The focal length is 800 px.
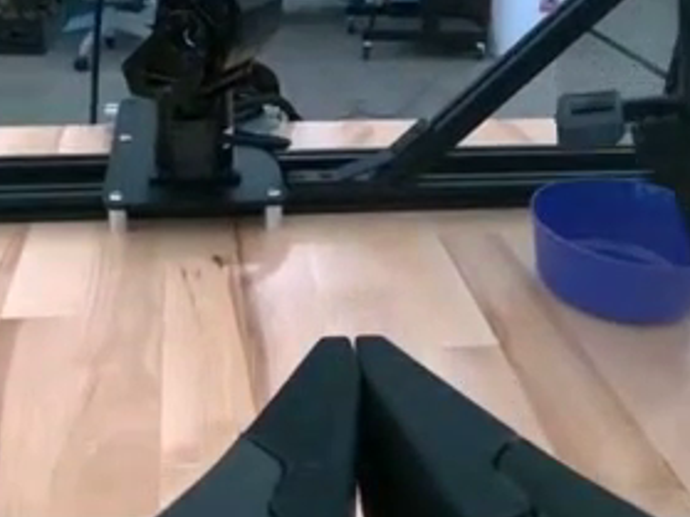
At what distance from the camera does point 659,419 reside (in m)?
0.404

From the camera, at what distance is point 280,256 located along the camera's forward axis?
515 millimetres

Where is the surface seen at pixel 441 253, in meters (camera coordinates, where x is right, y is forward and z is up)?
(0.062, 0.534, 0.003)

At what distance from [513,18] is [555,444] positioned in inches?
138.40

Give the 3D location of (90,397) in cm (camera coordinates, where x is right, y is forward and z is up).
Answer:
(-12.4, 38.3, -6.7)

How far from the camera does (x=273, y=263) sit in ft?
1.656

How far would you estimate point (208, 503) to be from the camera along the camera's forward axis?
6.3cm

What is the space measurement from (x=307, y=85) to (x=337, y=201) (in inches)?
109.95

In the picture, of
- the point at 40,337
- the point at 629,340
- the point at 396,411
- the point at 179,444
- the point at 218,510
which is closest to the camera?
the point at 218,510

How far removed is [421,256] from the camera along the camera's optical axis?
52.9 cm

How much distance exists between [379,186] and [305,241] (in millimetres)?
77

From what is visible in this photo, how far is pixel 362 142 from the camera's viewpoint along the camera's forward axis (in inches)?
27.51

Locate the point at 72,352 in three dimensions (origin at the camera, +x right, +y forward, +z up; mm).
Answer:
(-143, 411, -49)

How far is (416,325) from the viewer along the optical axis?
1.506 ft

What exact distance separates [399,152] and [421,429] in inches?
19.73

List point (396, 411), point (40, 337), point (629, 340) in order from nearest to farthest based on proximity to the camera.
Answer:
point (396, 411) < point (40, 337) < point (629, 340)

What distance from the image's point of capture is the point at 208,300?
465 millimetres

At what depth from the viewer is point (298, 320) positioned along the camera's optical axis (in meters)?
0.455

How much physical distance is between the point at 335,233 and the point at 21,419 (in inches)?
9.84

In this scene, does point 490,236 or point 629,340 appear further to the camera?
point 490,236

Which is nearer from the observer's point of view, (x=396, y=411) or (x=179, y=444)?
(x=396, y=411)

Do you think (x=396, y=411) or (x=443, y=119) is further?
(x=443, y=119)
